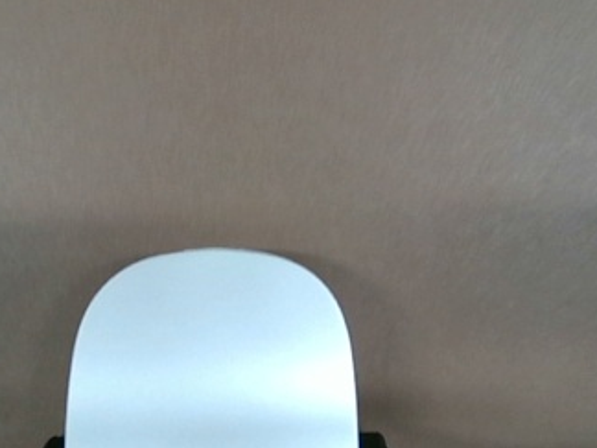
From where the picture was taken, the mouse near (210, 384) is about 14.5 cm away.
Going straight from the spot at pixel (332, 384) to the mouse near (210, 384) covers 2.5 cm.
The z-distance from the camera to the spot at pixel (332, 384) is 14.6 cm.
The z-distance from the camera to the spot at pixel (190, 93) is 15.9 cm.
